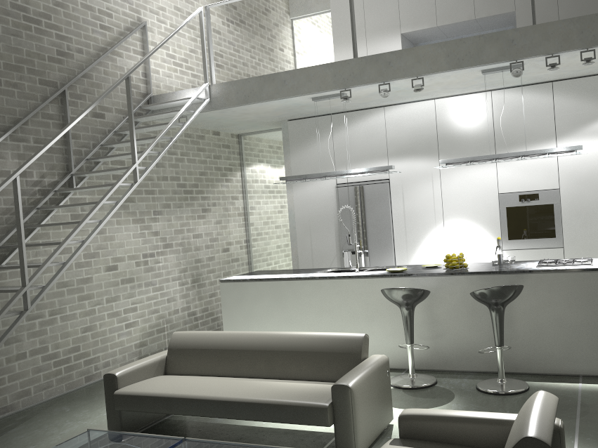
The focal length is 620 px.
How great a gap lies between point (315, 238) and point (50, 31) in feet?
13.7

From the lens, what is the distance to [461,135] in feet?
25.5

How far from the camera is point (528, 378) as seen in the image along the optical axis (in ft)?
18.5

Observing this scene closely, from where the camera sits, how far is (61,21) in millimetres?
6743

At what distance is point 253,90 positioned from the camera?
7.32m

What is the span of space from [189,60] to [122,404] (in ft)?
18.0

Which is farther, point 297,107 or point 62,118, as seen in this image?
point 297,107

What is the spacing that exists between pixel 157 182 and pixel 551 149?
4.72 metres

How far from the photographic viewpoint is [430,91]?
293 inches

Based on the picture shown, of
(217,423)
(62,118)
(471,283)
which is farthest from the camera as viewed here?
(62,118)

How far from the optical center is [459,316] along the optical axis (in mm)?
6002

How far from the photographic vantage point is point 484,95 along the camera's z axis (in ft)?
25.0

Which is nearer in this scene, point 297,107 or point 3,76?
point 3,76

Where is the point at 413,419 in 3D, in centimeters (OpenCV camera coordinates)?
(61, 105, 332)

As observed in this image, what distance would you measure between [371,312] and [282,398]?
2.35 m

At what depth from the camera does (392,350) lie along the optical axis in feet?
20.7

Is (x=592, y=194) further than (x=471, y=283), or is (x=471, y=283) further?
(x=592, y=194)

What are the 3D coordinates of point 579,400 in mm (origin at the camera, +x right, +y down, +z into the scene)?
(2236, 1409, 4917)

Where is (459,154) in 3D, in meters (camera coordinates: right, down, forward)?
(2.01, -0.87, 7.80)

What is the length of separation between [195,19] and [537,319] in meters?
6.28

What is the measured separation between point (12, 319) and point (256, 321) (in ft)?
8.13

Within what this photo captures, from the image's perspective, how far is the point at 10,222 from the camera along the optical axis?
5997mm

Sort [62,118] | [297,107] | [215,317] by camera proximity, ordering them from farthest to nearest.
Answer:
[215,317] → [297,107] → [62,118]
